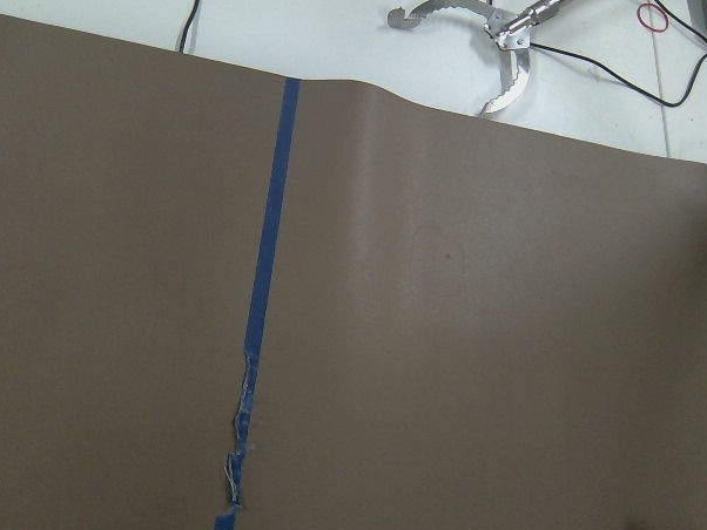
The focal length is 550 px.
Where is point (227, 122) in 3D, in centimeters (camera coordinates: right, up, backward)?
(-8.4, 9.5, -36.6)

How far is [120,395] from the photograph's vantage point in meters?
0.297

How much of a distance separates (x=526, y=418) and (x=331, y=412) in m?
0.125

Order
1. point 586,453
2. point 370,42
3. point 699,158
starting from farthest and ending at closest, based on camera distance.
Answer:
1. point 699,158
2. point 370,42
3. point 586,453

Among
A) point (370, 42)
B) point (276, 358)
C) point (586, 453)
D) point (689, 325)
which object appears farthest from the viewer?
point (370, 42)

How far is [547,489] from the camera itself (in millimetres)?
333

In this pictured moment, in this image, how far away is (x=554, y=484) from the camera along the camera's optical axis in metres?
0.335

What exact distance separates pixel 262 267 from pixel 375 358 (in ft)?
0.294

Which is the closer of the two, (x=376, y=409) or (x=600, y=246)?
(x=376, y=409)

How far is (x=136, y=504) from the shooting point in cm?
28.2

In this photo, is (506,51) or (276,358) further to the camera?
(506,51)

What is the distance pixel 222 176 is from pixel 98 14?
0.258m

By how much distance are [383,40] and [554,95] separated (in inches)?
7.47

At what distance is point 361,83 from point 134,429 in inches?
10.79

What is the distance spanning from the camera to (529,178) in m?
0.406

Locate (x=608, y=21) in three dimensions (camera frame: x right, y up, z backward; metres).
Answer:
(0.293, 0.280, -0.634)

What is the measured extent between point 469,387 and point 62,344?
0.240 metres

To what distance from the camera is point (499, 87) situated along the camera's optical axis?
0.564m

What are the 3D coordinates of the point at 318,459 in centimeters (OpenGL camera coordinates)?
(-2.0, -11.1, -30.9)

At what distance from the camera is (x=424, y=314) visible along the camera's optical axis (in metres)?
0.353

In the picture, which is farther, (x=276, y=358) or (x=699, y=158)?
(x=699, y=158)

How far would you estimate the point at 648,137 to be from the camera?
23.18 inches

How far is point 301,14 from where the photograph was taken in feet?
1.761
